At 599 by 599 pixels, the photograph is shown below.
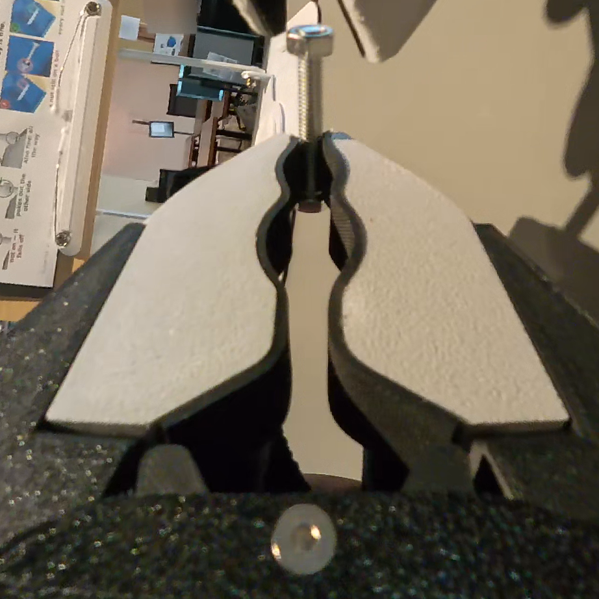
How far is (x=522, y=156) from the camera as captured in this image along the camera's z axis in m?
0.15

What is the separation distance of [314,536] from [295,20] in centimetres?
41.2

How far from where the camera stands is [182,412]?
0.07 m

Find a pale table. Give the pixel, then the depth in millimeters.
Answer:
[531, 47], 148 millimeters

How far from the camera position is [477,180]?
0.574ft

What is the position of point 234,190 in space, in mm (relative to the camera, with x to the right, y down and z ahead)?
(-13, -23, 103)

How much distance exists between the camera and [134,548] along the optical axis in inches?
2.20

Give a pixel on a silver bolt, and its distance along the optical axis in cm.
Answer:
(312, 95), 10.8 cm

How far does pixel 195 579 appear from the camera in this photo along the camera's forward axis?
5.4cm

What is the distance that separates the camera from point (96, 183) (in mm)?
441

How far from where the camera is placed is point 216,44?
219.2 cm

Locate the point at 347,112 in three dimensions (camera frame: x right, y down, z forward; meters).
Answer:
(0.027, -0.110, 0.287)

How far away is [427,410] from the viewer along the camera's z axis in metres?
0.07
